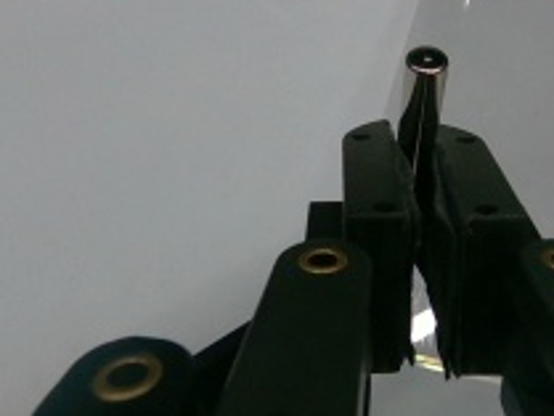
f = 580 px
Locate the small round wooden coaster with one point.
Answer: Small round wooden coaster not visible
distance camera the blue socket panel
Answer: Blue socket panel not found
Give a pixel on an upright pin, and its distance along the optical axis in centimeters.
Answer: (425, 78), 9.5 centimeters
Is the spot at (133, 192) at a shallower depth than the spot at (30, 398)?
Answer: No
